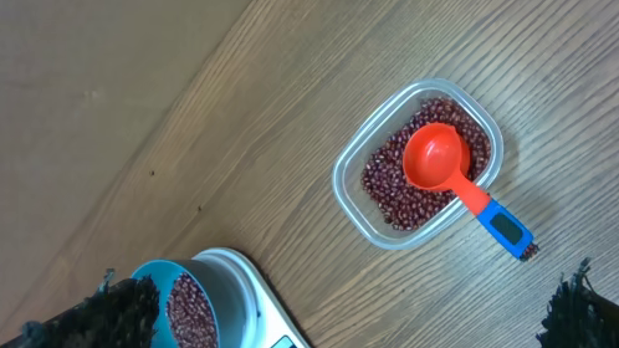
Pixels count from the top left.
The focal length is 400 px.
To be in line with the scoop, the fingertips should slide 7 centimeters right.
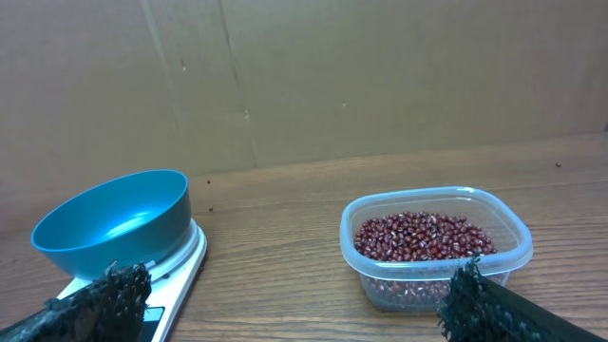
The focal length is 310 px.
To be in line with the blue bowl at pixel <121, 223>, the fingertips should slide 25 centimeters left.
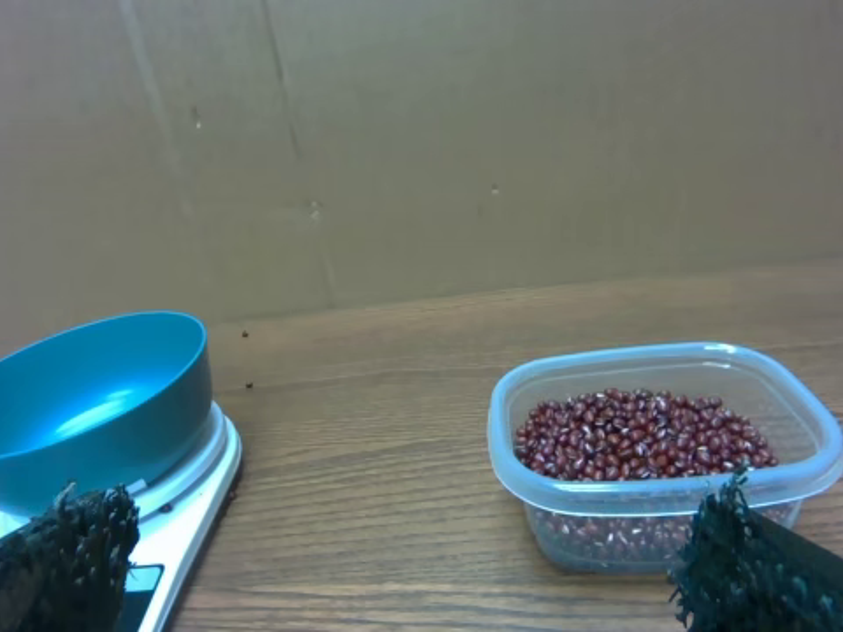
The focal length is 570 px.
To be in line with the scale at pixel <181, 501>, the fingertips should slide 15 centimeters left.
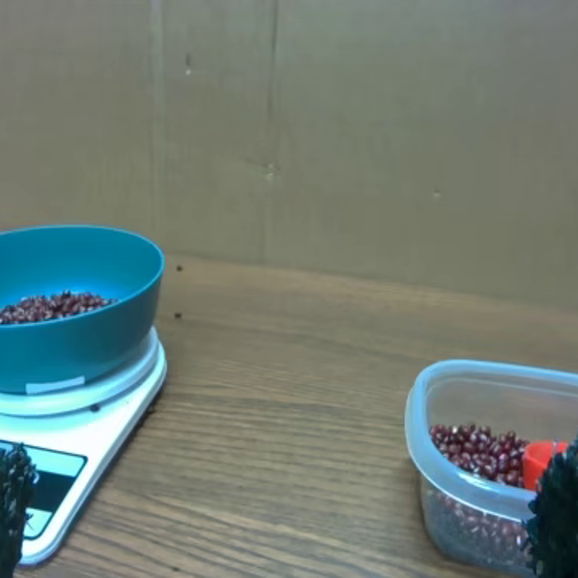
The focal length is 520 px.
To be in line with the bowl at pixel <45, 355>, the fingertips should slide 15 centimeters left.
